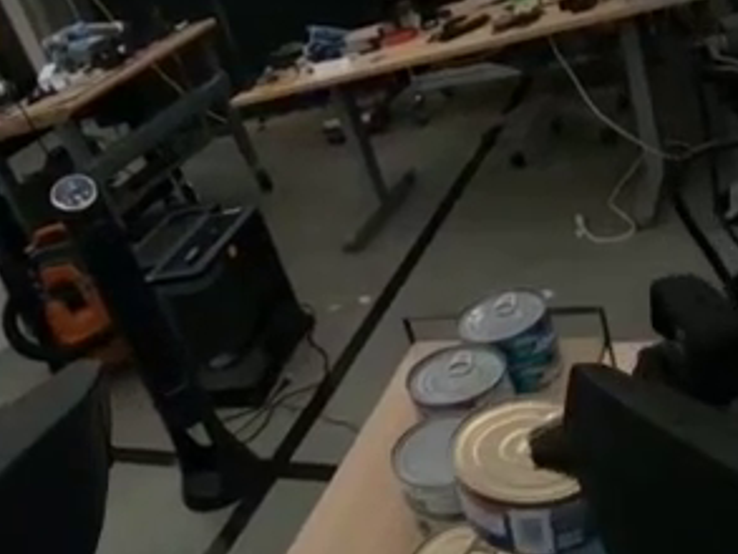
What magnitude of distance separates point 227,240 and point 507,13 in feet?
4.34

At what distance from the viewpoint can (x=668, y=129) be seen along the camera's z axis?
11.073 feet

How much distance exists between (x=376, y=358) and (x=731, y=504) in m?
2.68

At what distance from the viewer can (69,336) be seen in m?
3.04

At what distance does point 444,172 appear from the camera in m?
3.96

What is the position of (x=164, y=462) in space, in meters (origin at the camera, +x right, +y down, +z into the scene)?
(-0.667, 0.602, 2.596)

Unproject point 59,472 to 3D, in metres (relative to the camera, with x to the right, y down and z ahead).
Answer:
(-0.033, 0.021, 0.083)

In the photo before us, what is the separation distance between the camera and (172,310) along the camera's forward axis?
2553mm

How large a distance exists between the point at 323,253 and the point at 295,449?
1.31 m

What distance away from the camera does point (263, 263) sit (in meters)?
2.86

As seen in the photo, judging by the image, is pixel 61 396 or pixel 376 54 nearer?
pixel 61 396

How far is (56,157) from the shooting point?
3.56m

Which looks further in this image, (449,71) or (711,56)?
(449,71)

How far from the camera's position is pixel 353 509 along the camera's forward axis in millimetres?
680

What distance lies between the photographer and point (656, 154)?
304.1cm

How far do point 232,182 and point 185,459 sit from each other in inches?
102.85

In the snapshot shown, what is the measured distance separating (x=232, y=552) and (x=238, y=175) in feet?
10.03

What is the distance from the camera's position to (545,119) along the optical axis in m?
4.15

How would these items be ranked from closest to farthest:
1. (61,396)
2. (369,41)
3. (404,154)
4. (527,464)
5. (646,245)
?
(61,396) → (527,464) → (646,245) → (369,41) → (404,154)

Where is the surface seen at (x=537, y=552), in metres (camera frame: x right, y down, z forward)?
(0.090, 0.150, 0.457)

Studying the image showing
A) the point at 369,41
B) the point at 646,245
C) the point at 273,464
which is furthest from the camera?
the point at 369,41

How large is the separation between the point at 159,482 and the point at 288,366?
0.62 metres

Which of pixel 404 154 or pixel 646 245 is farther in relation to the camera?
pixel 404 154
